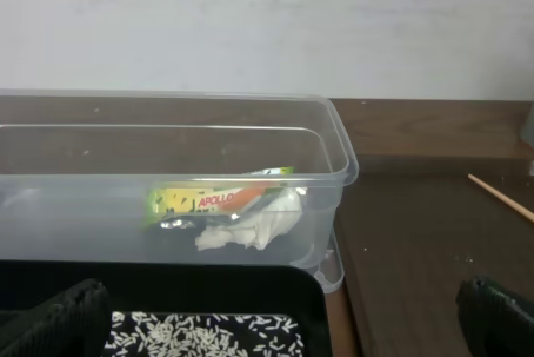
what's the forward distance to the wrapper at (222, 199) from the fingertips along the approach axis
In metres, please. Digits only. 0.148
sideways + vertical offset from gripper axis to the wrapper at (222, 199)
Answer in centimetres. 4.0 left, then 6.3 down
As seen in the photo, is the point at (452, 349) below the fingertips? yes
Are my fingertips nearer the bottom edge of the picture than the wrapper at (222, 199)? yes
